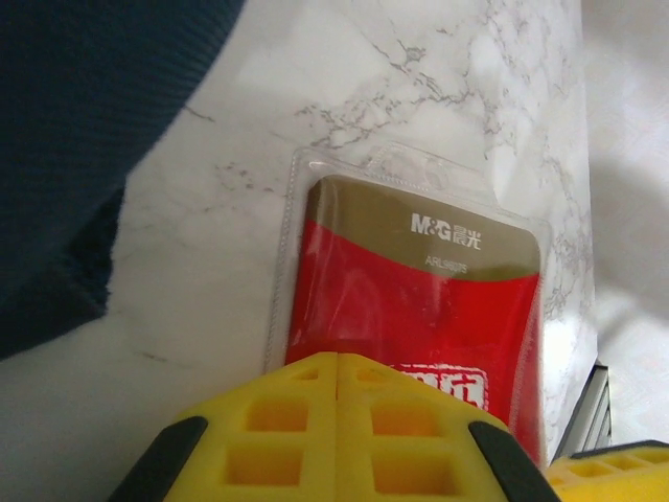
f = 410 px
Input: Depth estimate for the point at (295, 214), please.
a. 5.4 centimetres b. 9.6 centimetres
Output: b
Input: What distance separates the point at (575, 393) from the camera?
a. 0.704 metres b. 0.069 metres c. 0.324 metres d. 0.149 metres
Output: c
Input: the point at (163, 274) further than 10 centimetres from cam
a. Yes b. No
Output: b
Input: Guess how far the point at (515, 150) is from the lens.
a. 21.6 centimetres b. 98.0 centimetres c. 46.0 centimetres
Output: a
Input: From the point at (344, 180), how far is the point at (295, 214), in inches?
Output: 0.6 inches.
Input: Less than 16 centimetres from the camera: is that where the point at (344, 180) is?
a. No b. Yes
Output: b
